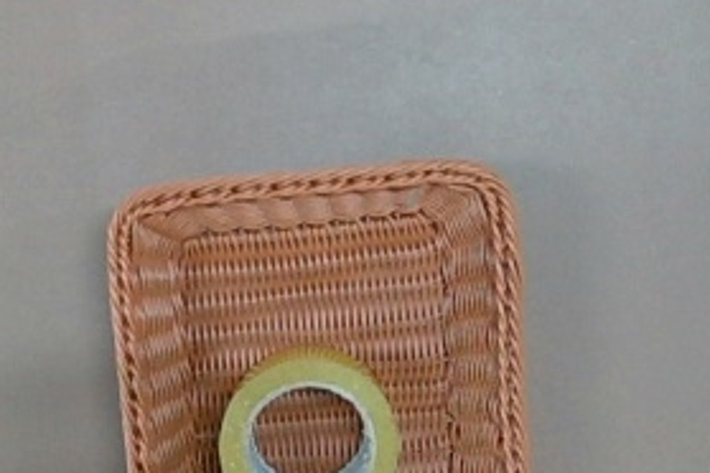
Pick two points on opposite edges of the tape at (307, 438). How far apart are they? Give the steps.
True span ≈ 11.1 cm
Edges: (220, 438), (398, 438)
Apparent span = 398 − 220 = 178 px
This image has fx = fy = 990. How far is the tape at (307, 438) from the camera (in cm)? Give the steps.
Distance from the camera = focal length × true span / apparent span = 990 × 11.1 / 178 = 61.7 cm
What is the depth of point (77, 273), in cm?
66.0
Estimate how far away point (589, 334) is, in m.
0.64
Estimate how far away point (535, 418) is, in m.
0.65
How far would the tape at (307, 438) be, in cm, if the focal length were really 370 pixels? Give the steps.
Distance from the camera = focal length × true span / apparent span = 370 × 11.1 / 178 = 23.1 cm
